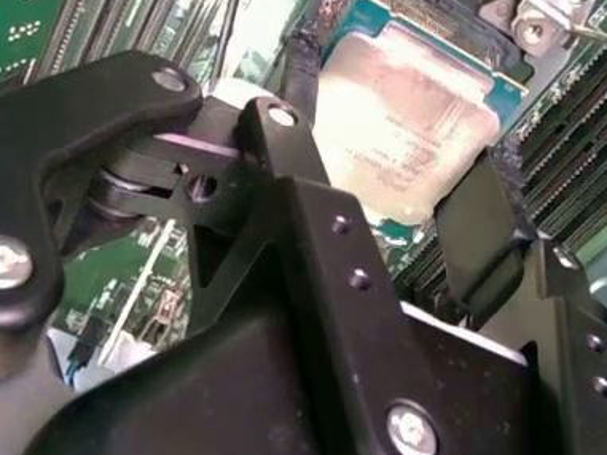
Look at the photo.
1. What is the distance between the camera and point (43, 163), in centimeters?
It's about 7.7 cm away.
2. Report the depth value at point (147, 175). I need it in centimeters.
Close to 10.2 cm.
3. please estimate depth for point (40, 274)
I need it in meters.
Close to 0.065 m.
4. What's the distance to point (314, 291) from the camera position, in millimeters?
Its depth is about 74 mm.
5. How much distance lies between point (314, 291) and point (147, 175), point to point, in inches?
That's roughly 1.6 in.
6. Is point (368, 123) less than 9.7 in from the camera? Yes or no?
Yes.
